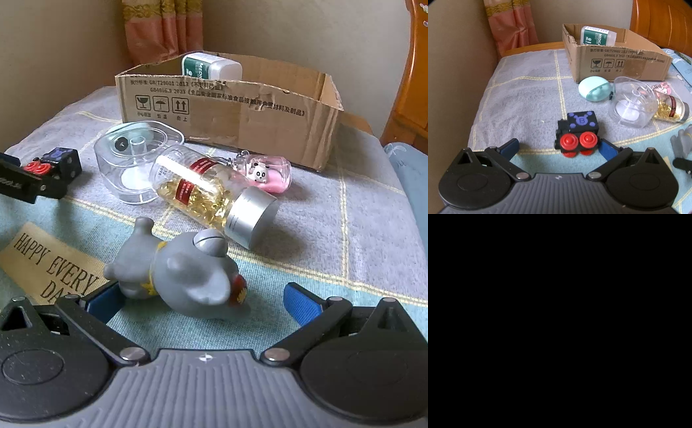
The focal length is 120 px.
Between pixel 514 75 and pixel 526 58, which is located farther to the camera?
pixel 526 58

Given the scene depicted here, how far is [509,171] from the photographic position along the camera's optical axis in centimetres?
6.2

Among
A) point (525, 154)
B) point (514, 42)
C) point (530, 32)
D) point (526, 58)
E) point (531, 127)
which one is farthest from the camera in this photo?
point (530, 32)

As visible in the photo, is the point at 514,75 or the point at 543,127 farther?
the point at 514,75

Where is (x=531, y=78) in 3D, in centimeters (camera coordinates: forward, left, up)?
(24.3, 5.6, 6.7)

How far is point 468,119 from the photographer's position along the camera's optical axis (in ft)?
1.285

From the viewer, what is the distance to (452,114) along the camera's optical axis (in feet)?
1.005

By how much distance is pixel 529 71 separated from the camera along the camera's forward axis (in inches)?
10.16

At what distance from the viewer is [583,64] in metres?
0.198

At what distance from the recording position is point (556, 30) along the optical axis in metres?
0.780

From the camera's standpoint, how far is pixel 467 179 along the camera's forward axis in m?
0.045

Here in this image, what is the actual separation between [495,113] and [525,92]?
6.5 centimetres

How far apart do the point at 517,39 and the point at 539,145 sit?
59.8cm

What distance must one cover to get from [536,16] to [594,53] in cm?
79.4

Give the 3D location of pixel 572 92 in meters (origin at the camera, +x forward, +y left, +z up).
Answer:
(0.215, -0.025, 0.032)

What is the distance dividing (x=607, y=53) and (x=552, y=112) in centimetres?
13.6

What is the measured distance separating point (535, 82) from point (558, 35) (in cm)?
77.2

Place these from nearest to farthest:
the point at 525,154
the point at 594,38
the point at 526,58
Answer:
1. the point at 525,154
2. the point at 594,38
3. the point at 526,58

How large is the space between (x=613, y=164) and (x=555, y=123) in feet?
0.379

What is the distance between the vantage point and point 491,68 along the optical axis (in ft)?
1.864

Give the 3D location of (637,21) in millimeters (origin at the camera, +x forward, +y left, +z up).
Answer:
(518, -521, 588)

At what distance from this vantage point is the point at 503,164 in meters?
0.069
